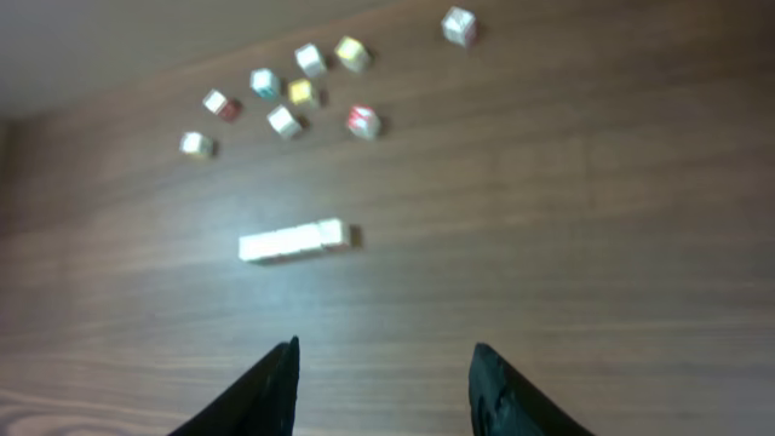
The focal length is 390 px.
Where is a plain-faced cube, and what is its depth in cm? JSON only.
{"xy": [310, 59], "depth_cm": 59.3}
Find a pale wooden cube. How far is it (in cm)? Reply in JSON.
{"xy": [286, 126], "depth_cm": 57.4}
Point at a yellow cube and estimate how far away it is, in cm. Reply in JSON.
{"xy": [303, 95], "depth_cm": 57.7}
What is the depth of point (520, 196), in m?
0.468
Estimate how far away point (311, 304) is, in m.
0.512
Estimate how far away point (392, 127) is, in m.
0.549
